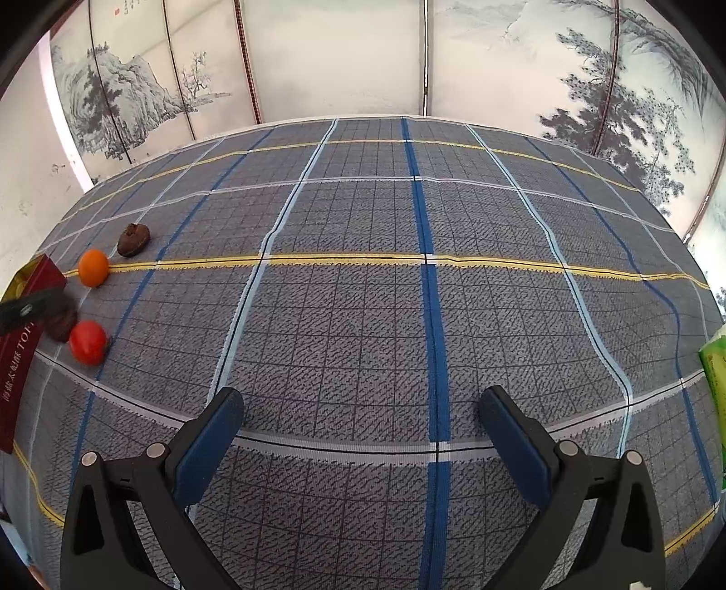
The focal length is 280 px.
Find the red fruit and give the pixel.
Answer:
(88, 342)

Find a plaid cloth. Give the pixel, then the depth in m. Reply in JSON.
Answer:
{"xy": [409, 318], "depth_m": 0.142}

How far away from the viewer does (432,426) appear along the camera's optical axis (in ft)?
0.35

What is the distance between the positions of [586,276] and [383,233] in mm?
155

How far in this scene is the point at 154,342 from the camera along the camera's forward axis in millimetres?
140

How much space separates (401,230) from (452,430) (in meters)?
0.13

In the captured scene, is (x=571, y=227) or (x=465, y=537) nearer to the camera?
(x=465, y=537)

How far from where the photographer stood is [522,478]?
0.07 meters

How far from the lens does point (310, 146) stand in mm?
300

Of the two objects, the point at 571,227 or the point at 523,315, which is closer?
the point at 523,315

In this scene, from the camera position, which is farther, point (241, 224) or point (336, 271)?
point (241, 224)

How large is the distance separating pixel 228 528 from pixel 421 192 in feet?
0.84

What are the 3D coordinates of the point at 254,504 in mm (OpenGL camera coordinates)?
(-44, -82, -89)

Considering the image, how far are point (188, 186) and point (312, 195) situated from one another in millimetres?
187

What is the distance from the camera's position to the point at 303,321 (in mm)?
144

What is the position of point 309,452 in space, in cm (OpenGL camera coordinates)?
(-2.1, -6.0, -10.4)

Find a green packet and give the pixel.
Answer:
(716, 376)

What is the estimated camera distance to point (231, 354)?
134 mm

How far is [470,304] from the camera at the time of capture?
0.15 meters

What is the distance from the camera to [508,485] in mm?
88
